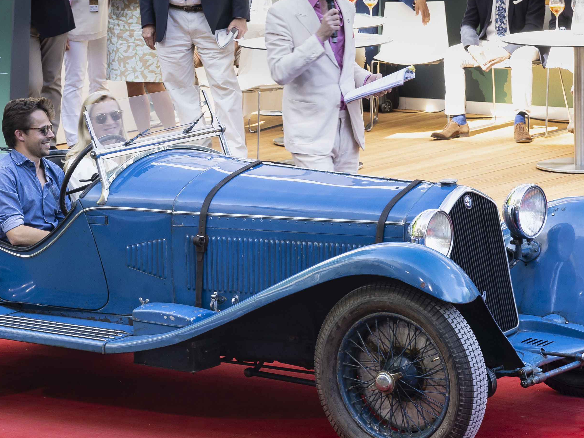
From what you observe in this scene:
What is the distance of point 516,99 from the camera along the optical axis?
468 inches

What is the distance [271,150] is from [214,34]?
1.75m

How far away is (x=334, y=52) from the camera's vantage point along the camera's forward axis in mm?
7982

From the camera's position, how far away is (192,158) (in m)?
6.53

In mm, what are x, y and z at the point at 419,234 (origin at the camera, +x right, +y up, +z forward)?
(508, -62, 5615)

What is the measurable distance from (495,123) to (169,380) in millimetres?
6467

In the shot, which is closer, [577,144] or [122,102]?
[122,102]

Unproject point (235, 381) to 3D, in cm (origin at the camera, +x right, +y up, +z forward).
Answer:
(-28, -81, 696)

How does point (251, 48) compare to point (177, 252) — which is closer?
point (177, 252)

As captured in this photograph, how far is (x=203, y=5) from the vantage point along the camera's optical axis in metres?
10.1

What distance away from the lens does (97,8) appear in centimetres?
1162

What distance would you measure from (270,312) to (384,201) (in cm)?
68

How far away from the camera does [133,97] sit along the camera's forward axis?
797 centimetres

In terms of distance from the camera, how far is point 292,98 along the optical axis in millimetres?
8062

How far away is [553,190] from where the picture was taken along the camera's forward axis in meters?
9.45

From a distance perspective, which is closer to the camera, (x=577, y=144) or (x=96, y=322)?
(x=96, y=322)

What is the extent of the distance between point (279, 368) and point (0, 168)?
1.60 meters

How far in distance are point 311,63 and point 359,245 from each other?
7.69 feet

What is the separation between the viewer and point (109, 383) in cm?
697

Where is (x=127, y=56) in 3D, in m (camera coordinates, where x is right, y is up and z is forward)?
(-1.32, 1.31, 11.21)

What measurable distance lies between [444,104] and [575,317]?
24.2 feet
